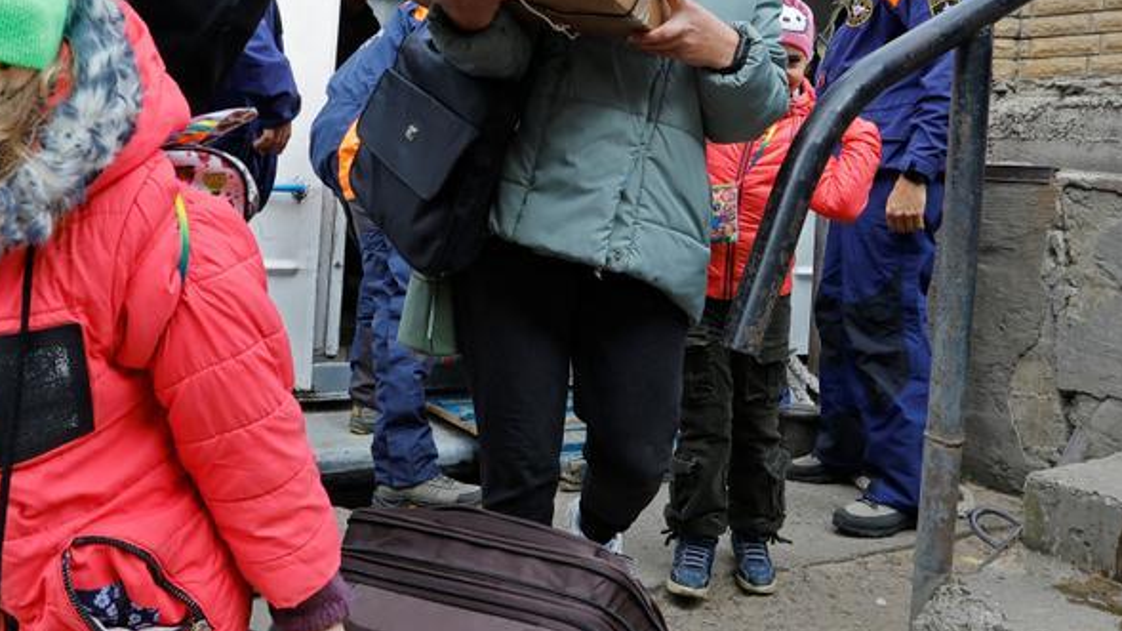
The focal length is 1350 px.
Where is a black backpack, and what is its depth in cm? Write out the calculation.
Position in the image: (435, 155)
Edge pixels: (425, 275), (433, 37)
Apparent size = √((433 − 425)² + (275 − 37)²) = 238 px
Physical size ≈ 34.4 cm
Depth = focal length × physical size ÷ apparent size = 1350 × 34.4 ÷ 238 = 195.1 cm
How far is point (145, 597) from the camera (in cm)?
125.0
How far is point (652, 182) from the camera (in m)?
1.99
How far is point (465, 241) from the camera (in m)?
1.97
